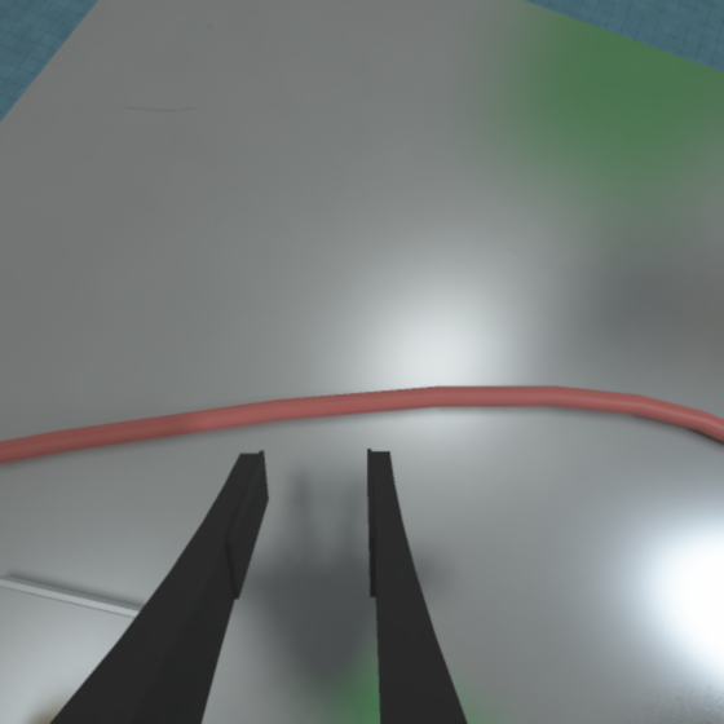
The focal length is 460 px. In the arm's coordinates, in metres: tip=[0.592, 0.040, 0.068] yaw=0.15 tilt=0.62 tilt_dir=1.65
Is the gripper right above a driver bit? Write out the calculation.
Driver bit: at (69, 596)
Where the gripper would land, going straight down: (324, 478)
Error right in the image ≈ -0.070 m
Error up in the image ≈ -0.031 m
Image right, in the arm's axes = (cos(yaw), sin(yaw)) = (cos(0.15), sin(0.15)) = (0.989, 0.149)
Image up, in the arm's axes = (-sin(yaw), cos(yaw)) = (-0.149, 0.989)
Move = error right * image right + error up * image up = -0.070 * (0.989, 0.149) + (-0.031) * (-0.149, 0.989) = (-0.065, -0.041) m
New position = tip + move = (0.592, 0.040) + (-0.065, -0.041) = (0.527, -0.001) m
Length of the move = sqrt((-0.065)^2 + (-0.041)^2) = 0.077 m
Lined up (within 0.02 m)? 0.077 >= 0.02, so no
